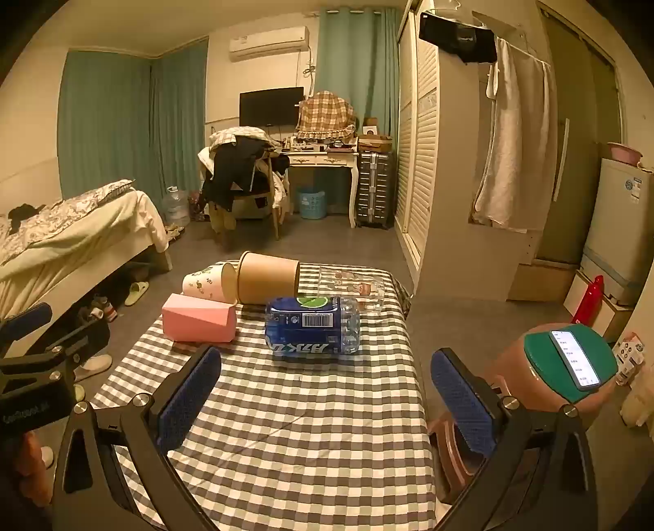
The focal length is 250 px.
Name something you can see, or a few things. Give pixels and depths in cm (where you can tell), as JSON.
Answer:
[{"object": "pink cup", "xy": [199, 319], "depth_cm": 29.2}, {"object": "phone", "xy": [572, 360]}]

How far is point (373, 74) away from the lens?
6.637 feet

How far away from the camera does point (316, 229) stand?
2.31m

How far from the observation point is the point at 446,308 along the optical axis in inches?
48.46

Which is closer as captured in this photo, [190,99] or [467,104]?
[467,104]

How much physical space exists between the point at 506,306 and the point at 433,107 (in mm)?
1267

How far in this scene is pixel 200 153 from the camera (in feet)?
5.30

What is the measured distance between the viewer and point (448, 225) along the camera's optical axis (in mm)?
1125

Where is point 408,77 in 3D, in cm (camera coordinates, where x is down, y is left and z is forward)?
(-163.3, -69.5, 165.1)

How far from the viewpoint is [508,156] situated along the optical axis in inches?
33.80

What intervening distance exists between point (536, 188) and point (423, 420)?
131.3cm

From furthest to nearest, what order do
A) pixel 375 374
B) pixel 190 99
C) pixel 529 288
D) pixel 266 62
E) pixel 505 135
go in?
pixel 190 99
pixel 266 62
pixel 529 288
pixel 505 135
pixel 375 374

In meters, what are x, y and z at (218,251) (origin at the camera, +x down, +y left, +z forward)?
(-0.118, 0.855, 1.872)

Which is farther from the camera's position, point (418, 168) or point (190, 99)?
point (190, 99)

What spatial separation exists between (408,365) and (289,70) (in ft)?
9.65

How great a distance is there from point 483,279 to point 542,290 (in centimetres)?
53.8

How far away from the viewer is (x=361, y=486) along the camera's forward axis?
15.2 centimetres

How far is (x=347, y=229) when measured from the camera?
2.33 m
